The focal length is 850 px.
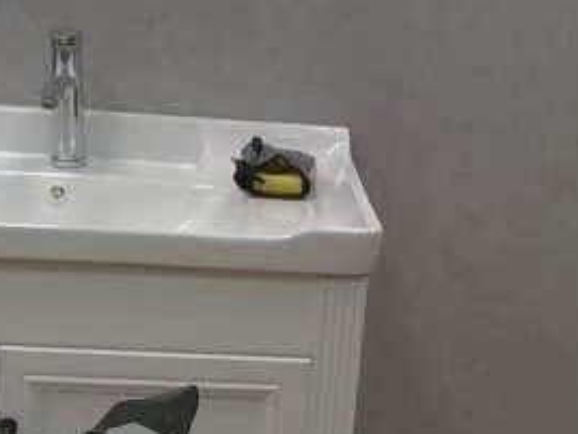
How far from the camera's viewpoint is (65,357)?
81.4 centimetres

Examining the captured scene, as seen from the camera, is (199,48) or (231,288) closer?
(231,288)

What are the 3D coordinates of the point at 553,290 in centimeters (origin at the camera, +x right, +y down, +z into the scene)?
(38.5, 10.7, 120.2)

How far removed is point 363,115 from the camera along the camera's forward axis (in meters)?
1.144

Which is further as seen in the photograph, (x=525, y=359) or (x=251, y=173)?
(x=525, y=359)

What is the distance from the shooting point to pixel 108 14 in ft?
3.660

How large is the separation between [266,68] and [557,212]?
45.5cm

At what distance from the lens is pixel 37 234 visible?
0.770 metres

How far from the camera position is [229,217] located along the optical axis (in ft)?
3.104

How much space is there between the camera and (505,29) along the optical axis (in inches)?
43.76

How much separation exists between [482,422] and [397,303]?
231 mm

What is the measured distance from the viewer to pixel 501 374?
1.235 m

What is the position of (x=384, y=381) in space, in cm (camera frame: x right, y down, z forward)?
(14.3, 24.2, 124.0)

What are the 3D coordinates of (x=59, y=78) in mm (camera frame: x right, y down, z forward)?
(-285, -173, 1082)

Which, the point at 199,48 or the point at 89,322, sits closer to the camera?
the point at 89,322

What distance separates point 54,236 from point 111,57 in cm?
42.7

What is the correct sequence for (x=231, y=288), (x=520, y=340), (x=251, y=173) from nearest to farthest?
(x=231, y=288), (x=251, y=173), (x=520, y=340)

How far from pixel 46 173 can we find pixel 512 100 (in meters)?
0.620

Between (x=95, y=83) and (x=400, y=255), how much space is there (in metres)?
0.476

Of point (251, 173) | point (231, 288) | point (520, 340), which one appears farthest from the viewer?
point (520, 340)

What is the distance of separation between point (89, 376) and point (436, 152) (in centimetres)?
57.0

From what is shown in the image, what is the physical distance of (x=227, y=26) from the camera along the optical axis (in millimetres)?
1117

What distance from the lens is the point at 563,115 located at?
3.736 ft
